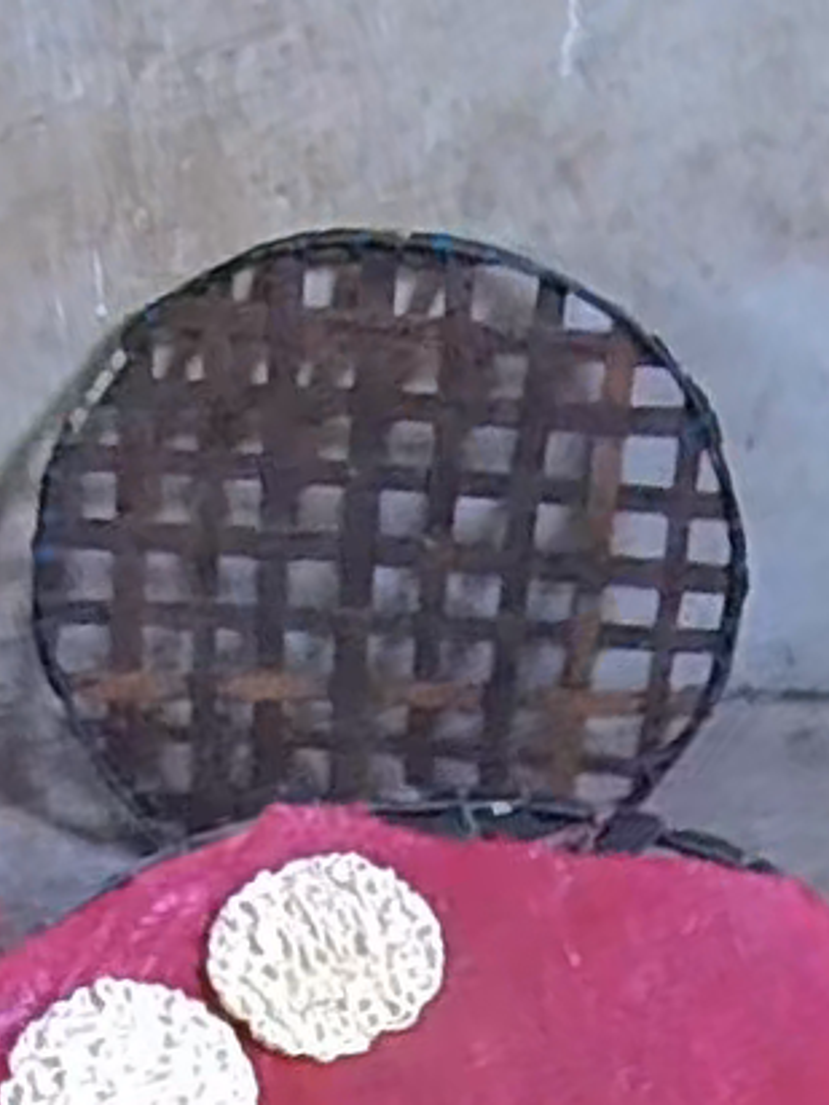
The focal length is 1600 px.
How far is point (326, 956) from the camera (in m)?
0.55
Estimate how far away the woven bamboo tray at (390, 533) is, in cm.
77.7
